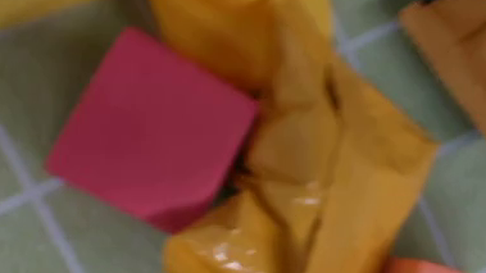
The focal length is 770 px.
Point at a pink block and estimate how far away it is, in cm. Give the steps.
Location: (151, 139)
Edge pixels: (82, 95), (225, 177)
Size in pixels = sqrt((225 - 82)^2 + (177 - 95)^2) = 165 px
Physical size ≈ 3.6 cm
Distance from the camera = focal length * physical size / size in pixels = 770 * 3.6 / 165 = 16.8 cm
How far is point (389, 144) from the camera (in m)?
0.191
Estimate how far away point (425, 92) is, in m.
0.240
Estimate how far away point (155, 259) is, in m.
0.213
